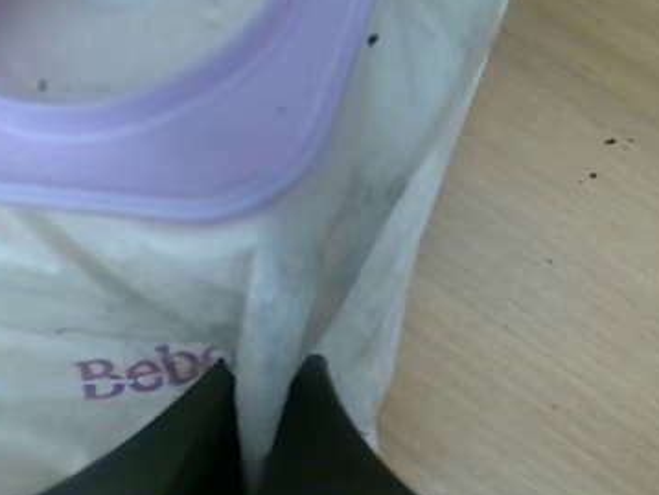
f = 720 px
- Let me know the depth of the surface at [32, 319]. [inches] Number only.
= 5.9
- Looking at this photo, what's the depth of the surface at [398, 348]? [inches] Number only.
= 6.3
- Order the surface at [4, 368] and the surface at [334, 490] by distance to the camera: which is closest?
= surface at [334, 490]
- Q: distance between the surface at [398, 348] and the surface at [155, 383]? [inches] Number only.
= 2.1
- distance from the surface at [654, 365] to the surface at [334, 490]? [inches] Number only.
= 4.6
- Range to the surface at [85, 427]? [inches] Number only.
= 5.7
